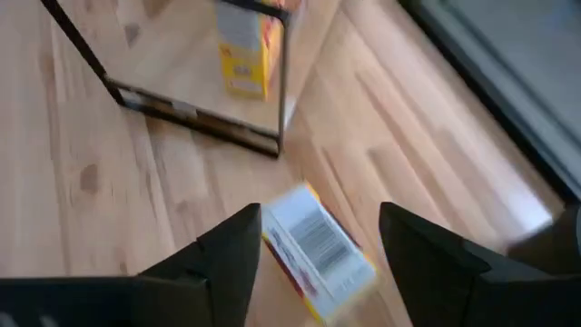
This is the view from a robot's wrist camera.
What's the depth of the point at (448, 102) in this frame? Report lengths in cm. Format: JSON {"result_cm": 38.3}
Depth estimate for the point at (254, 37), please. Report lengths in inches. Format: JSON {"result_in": 9.2}
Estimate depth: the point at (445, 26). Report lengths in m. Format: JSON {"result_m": 0.429}
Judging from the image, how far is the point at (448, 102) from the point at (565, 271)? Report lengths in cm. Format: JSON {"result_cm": 22.7}
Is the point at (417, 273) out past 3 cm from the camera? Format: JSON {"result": true}
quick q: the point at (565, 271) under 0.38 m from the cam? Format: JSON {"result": true}
